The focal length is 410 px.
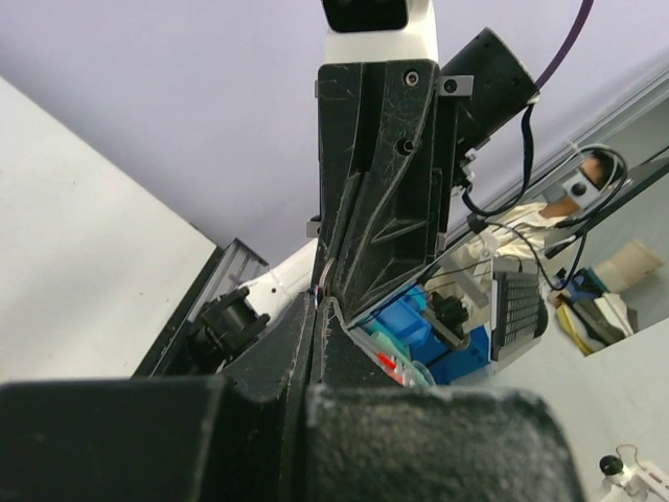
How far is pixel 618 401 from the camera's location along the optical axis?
2.047 m

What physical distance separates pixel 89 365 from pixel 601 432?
2341 mm

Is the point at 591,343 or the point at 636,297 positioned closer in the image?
the point at 591,343

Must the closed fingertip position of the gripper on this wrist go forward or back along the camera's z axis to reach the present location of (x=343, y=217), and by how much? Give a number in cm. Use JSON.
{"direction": "forward", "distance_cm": 2.0}

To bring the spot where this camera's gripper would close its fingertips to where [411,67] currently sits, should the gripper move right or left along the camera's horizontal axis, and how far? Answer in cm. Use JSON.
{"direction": "right", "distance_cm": 4.0}

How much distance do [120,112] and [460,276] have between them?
2.400ft

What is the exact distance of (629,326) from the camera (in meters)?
2.330

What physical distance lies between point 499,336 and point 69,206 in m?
0.696

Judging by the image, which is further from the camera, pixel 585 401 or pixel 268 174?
pixel 585 401

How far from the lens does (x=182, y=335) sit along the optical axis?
2.039 feet

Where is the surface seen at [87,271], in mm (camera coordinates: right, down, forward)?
(-348, 22, 579)

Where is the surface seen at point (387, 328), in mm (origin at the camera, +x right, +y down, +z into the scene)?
(153, 204, 1146)

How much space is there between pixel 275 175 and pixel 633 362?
7.422 ft

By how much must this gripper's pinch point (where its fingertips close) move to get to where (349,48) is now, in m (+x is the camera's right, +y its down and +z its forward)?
(0.014, -0.122, 0.058)

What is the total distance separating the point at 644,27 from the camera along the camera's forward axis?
0.599 meters

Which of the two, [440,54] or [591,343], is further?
[591,343]

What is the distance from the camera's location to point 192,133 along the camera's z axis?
0.755 meters

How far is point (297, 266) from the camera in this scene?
0.566 m

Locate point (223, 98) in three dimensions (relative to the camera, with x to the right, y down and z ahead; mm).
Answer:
(-191, -275, 718)

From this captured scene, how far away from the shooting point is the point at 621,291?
2629 millimetres

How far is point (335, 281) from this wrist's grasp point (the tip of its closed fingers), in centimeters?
1.1

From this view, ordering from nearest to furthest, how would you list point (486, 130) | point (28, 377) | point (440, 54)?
point (486, 130)
point (28, 377)
point (440, 54)

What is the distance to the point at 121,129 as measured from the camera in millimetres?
766

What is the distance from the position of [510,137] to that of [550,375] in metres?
2.164

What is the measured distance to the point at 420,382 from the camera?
3.439 ft

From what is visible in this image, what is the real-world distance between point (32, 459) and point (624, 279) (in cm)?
320.3

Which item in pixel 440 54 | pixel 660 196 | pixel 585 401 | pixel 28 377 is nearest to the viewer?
pixel 28 377
